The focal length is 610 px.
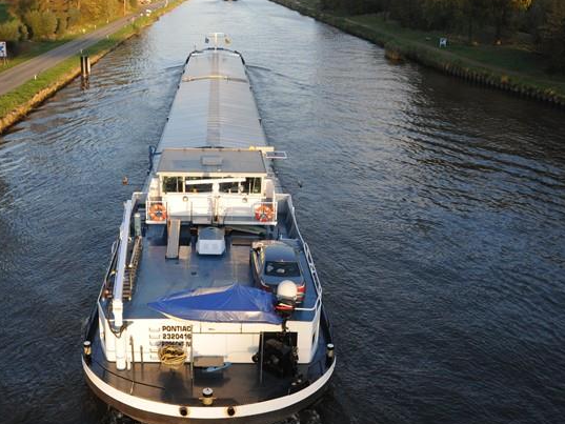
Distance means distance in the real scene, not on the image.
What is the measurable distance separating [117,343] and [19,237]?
17109mm

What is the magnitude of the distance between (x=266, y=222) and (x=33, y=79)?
55.9m

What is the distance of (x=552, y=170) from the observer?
49613mm

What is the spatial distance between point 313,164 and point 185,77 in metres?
19.5

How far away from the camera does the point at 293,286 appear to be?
21.1 meters

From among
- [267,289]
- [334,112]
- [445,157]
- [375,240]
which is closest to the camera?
[267,289]

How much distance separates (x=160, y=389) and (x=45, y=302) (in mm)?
10631

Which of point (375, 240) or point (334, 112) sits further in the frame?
point (334, 112)

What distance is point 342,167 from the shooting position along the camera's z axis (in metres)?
48.3

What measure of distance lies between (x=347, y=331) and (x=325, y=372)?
5.72m

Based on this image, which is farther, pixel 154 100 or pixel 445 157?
pixel 154 100

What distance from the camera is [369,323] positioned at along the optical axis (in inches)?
1083

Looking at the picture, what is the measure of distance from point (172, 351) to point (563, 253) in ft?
81.1

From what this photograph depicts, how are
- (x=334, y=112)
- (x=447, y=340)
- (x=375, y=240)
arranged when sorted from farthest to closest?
(x=334, y=112) > (x=375, y=240) > (x=447, y=340)

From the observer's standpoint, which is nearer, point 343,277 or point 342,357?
point 342,357

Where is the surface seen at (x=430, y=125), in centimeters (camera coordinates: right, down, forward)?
(1465, -855, 6209)

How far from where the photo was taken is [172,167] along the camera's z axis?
27.9m

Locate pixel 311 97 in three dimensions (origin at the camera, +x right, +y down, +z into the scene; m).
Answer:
(3.36, -13.34, 71.67)

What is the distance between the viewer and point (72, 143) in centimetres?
5310

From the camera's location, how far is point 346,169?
4780 centimetres

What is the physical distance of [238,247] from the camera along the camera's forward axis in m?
26.7

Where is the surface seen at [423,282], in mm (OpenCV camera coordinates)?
(7101, 3583, 31372)

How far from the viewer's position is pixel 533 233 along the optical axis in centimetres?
3821
